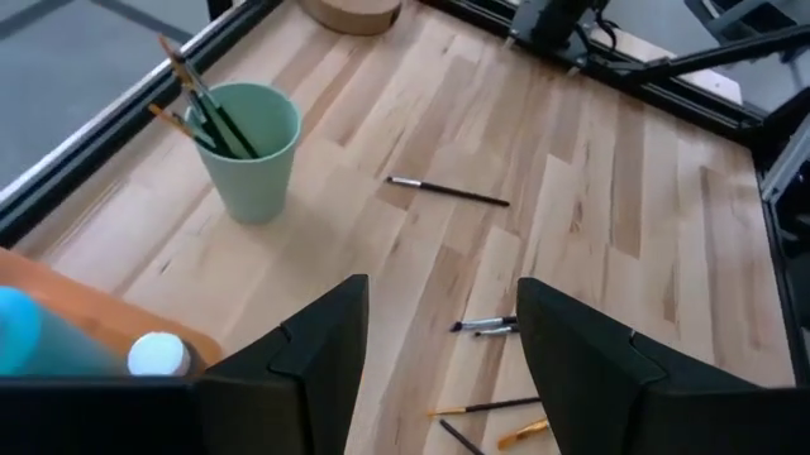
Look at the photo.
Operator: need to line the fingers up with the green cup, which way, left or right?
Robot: left
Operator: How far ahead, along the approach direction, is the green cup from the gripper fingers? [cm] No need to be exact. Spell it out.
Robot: twenty-one centimetres
